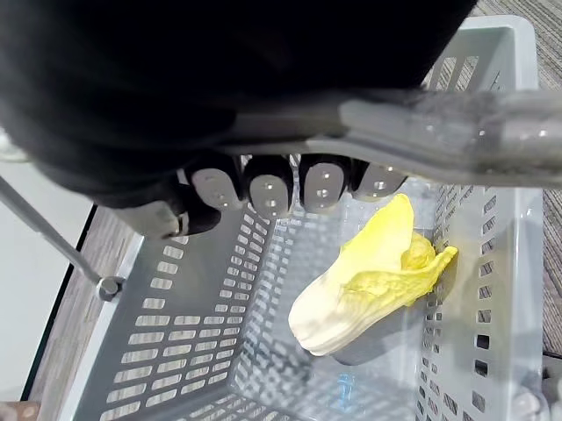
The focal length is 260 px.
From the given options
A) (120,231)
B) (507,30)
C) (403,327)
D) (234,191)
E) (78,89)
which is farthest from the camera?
(120,231)

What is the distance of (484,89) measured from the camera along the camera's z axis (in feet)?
0.613

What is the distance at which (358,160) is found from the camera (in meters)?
0.081

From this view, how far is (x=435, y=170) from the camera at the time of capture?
2.24 inches

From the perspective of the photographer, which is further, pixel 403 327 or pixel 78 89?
pixel 403 327

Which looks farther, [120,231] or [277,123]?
[120,231]

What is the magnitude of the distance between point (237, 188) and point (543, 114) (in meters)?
0.073

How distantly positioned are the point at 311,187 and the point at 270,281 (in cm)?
28.4

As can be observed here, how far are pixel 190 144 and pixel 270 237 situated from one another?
0.315 meters

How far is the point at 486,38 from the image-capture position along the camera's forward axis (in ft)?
0.542

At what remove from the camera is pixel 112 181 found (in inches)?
2.56

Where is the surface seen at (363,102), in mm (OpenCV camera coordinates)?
(19, -25, 56)

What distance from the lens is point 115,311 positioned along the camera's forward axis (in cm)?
18.1

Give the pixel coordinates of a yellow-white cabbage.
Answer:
(351,303)

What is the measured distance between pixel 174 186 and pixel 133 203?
1.2 cm

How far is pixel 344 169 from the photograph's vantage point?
0.079 meters

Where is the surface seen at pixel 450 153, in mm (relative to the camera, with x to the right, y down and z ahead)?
(35, -13, 53)

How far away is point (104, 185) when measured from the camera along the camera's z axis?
0.066 meters
